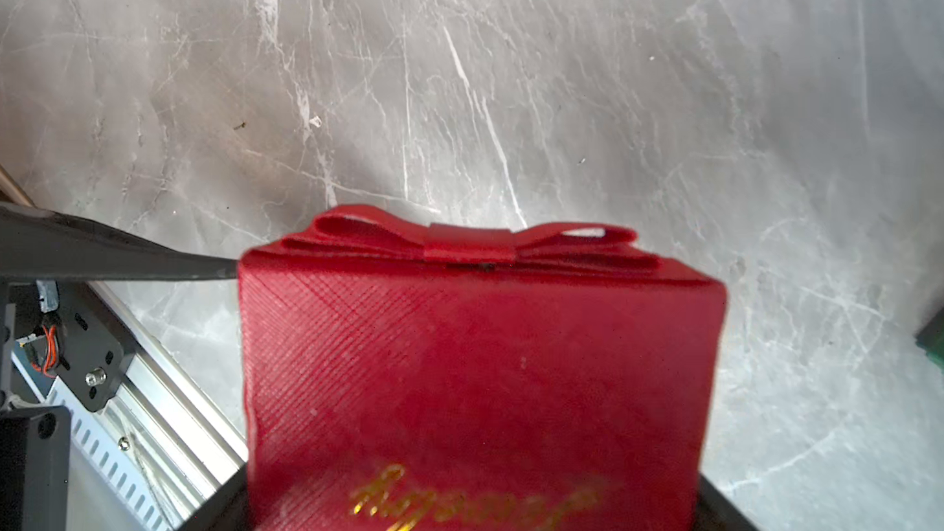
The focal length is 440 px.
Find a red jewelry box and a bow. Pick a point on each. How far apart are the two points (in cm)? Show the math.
Red jewelry box: pixel (480, 373), depth: about 7.3 cm
Bow: pixel (355, 230), depth: about 7.8 cm
Offset in the image plane: about 3.2 cm
Depth offset = 7.8 - 7.3 = 0.5 cm
Straight-line distance = sqrt(offset in the image plane^2 + depth offset^2) = sqrt(3.2^2 + 0.5^2) = 3.2 cm
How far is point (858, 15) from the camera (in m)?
0.177
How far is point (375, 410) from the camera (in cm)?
7.5
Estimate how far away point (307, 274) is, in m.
0.073
